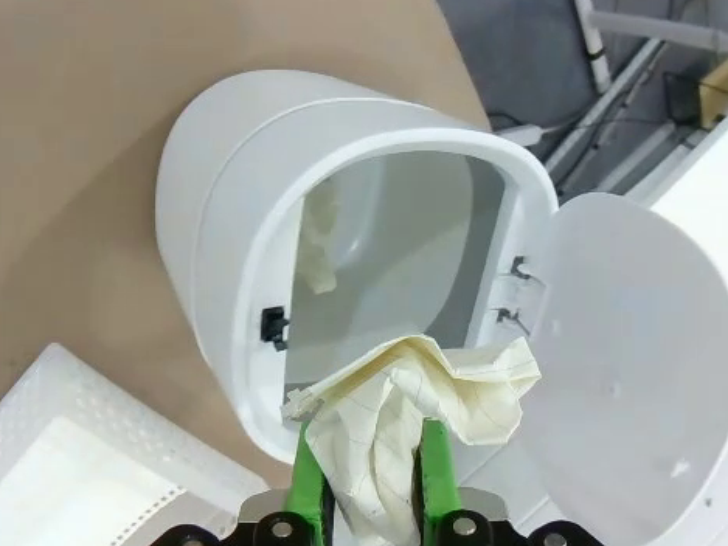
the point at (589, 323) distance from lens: 18.7 centimetres
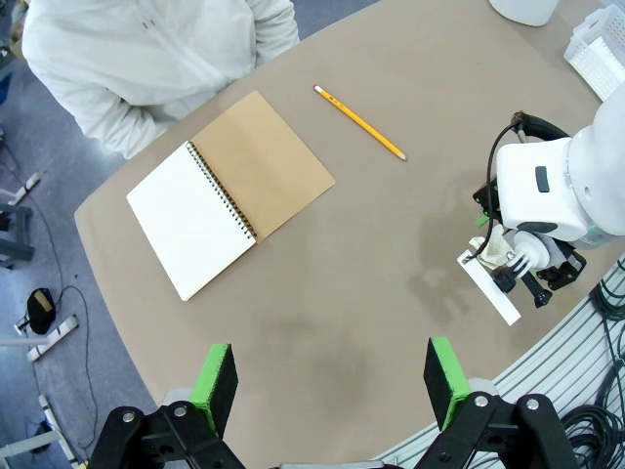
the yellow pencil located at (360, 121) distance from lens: 49.1 centimetres
